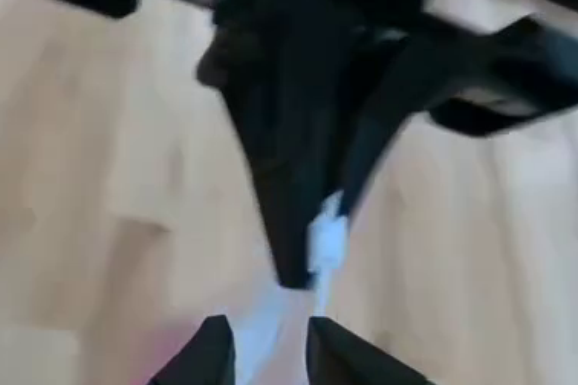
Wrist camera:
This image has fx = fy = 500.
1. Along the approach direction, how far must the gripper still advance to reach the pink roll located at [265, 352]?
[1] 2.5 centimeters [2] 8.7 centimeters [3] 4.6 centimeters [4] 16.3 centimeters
4
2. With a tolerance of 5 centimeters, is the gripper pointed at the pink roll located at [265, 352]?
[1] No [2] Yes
1
